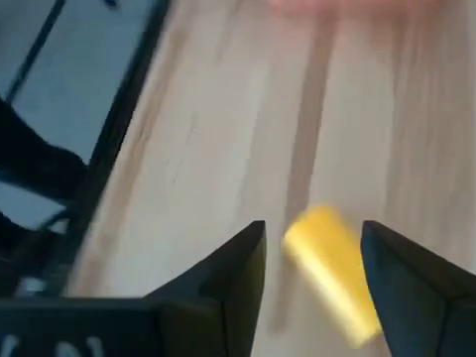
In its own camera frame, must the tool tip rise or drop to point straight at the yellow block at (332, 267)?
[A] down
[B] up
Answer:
A
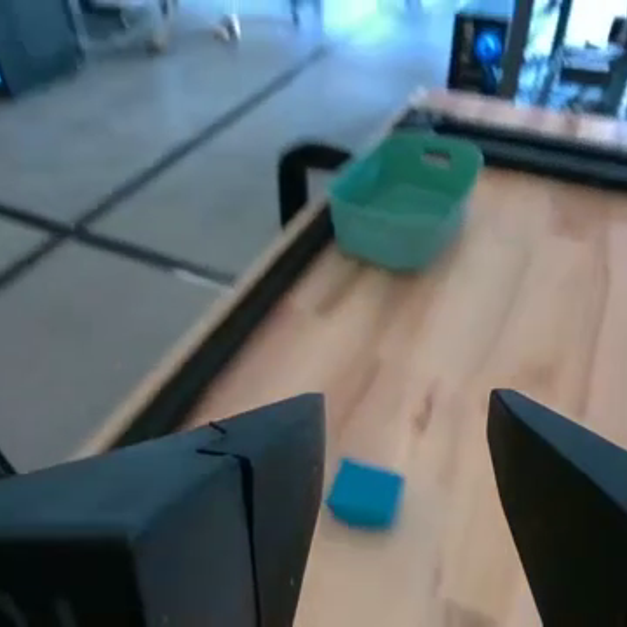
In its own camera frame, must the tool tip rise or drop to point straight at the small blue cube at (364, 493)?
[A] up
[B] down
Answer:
B
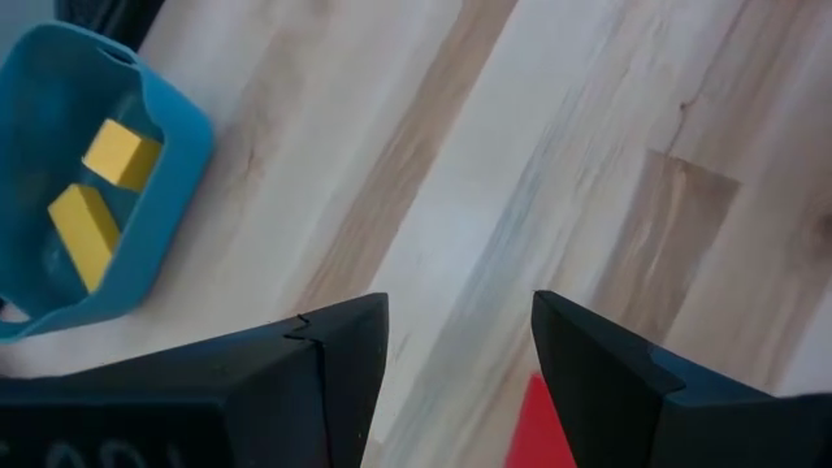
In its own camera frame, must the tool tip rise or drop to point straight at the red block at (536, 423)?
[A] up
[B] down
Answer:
B
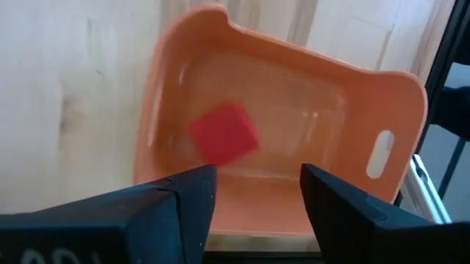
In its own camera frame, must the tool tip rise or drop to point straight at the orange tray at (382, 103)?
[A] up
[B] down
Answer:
A
